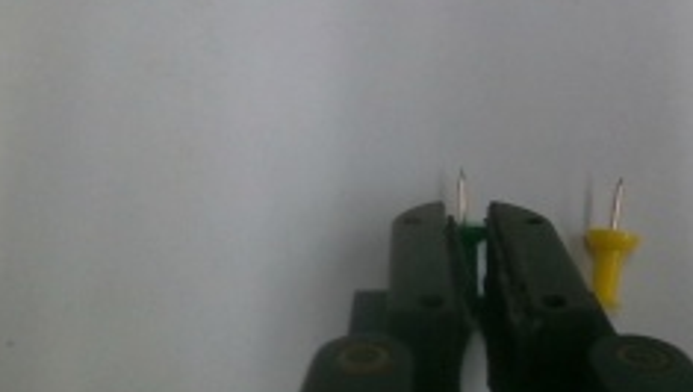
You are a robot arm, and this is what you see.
### distance the surface at [585, 22] and the surface at [476, 4]
Round it.
0.02 m

### For this image, determine the depth of the surface at [325, 75]. Round it.
0.12 m

### Estimate the camera's range to the surface at [452, 36]. Round it.
0.12 m

### The surface at [544, 178] is how far from the camera? Round it.
0.12 m

### Is the surface at [608, 39] out past 0.2 m from the camera?
no

### What depth would a depth sensor at the camera report for the surface at [476, 4]? Round it.
0.12 m

